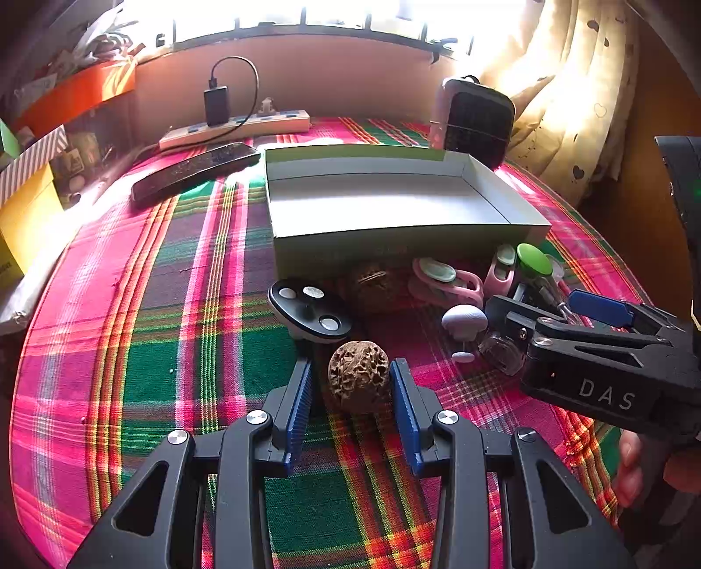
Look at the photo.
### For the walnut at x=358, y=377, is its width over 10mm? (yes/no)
yes

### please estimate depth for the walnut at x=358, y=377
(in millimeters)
99mm

